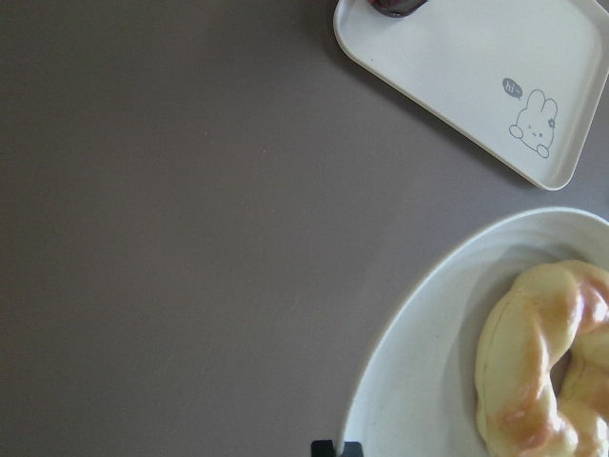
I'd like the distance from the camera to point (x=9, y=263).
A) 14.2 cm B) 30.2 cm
B
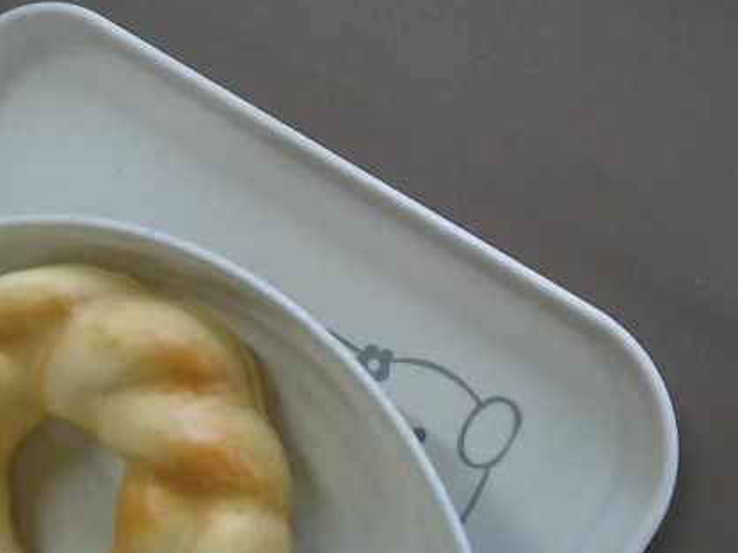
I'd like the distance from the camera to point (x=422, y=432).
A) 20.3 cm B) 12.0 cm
A
